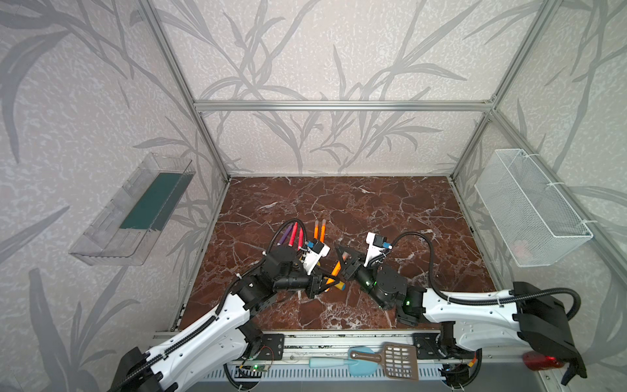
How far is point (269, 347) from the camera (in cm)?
74.3
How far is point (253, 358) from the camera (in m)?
0.72
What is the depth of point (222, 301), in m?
0.52
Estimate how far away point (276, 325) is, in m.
0.80
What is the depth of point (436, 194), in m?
1.17
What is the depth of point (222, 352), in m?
0.57
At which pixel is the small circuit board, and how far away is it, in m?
(255, 367), 0.718 m
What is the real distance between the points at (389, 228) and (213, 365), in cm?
76.4
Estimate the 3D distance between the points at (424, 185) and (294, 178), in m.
0.66
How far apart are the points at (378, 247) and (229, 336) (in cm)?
44.6
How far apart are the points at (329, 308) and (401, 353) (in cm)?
25.7
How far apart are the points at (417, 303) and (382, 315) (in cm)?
29.4
